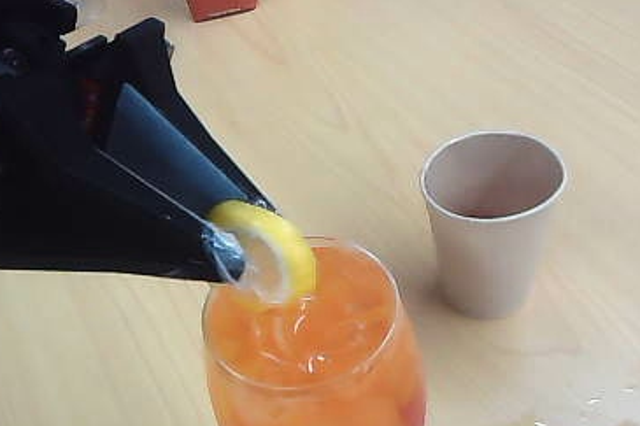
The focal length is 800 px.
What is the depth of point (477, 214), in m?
0.49
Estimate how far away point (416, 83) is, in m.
0.66
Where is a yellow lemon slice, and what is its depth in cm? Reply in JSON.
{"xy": [270, 249], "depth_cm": 26.4}
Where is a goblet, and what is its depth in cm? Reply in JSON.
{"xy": [316, 391], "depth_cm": 23.8}
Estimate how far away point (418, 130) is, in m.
0.62
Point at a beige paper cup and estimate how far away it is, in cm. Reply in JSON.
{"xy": [491, 225], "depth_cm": 41.6}
